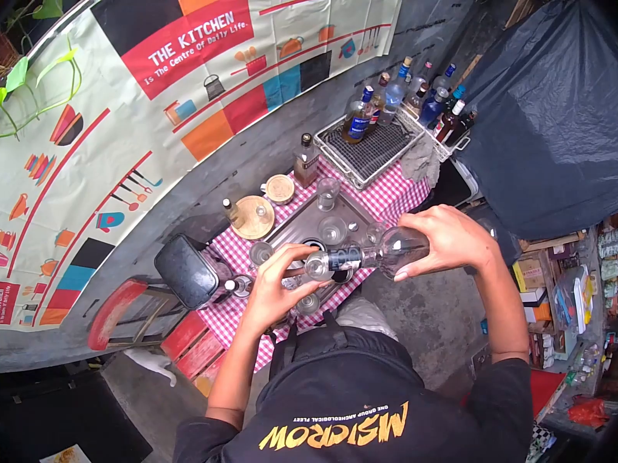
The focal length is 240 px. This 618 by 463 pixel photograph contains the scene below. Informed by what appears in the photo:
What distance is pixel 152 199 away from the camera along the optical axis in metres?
0.476

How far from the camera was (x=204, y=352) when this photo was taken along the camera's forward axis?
0.984 meters

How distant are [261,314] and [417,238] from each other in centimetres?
26.6

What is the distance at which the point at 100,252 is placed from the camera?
429mm

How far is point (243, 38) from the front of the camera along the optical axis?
30.6 cm

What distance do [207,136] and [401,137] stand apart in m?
0.801

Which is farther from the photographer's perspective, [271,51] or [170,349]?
[170,349]

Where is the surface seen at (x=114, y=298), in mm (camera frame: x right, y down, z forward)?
(-663, 237, 586)

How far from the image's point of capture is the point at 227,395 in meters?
0.345

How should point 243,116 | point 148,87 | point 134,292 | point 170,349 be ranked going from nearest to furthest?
point 148,87, point 243,116, point 134,292, point 170,349

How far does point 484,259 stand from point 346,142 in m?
0.744

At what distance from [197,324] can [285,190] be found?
0.797m

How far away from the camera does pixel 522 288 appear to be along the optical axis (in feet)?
3.604

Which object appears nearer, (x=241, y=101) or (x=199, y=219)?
(x=241, y=101)

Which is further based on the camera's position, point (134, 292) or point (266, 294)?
point (134, 292)

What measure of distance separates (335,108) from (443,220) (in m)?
0.635

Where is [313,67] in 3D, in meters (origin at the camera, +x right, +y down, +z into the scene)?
(0.013, -0.413, 0.496)

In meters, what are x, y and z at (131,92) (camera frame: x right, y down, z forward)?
(-0.269, -0.210, 0.236)

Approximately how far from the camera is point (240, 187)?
76.5cm

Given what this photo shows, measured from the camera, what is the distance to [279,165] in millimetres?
829

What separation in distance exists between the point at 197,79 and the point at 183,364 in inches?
49.36

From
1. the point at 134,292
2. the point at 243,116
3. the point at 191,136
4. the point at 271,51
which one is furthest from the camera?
the point at 134,292

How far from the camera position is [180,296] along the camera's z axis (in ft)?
1.840
